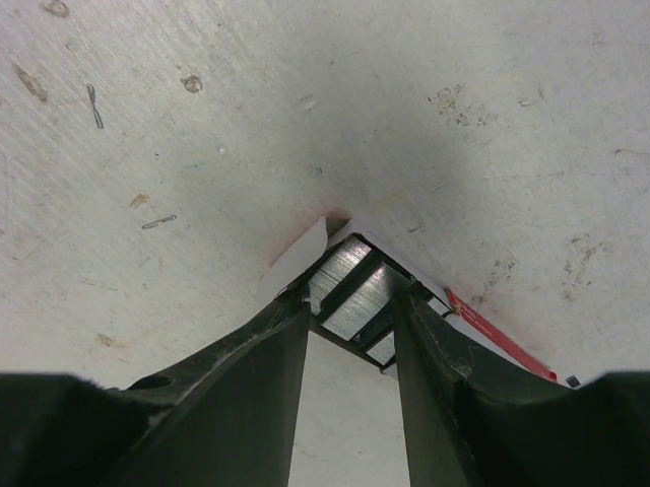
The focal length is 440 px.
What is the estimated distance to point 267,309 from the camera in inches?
4.68

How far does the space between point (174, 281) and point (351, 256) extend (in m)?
0.067

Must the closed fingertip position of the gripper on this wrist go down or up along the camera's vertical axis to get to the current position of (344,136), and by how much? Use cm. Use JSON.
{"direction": "up", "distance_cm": 5.0}

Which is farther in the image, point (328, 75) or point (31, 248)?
point (31, 248)

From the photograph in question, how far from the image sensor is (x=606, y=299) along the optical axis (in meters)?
0.161

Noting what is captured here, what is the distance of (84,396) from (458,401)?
0.152ft

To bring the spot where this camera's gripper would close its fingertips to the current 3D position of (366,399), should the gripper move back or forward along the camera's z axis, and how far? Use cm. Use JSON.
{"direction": "forward", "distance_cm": 4.3}

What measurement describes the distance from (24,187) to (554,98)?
0.166 meters

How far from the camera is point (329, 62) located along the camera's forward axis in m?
0.123

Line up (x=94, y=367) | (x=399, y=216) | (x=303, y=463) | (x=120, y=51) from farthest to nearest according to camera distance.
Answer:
(x=303, y=463), (x=94, y=367), (x=399, y=216), (x=120, y=51)

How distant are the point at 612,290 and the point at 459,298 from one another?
0.194 ft

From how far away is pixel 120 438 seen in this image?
4.0cm

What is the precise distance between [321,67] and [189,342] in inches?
4.56

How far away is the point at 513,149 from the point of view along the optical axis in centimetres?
13.3

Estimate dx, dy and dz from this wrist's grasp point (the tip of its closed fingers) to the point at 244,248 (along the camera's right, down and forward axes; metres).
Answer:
(-0.036, -0.016, 0.006)

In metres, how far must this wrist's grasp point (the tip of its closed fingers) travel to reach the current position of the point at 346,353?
0.040

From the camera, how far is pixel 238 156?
138mm

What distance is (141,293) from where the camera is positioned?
166 millimetres

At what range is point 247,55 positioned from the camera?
0.123 meters

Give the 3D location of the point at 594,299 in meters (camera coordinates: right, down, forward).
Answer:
(0.104, 0.022, 0.162)

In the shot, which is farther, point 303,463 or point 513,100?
point 303,463

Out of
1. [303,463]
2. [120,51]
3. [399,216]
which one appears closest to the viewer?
[120,51]

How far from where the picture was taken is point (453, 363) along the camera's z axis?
0.262ft

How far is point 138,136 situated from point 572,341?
0.580 ft

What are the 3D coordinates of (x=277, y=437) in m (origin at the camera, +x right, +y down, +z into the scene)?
(-0.010, 0.042, 0.097)

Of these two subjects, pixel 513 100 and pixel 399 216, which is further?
pixel 399 216

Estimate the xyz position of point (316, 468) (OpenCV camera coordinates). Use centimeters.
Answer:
(-0.4, 11.2, 21.9)
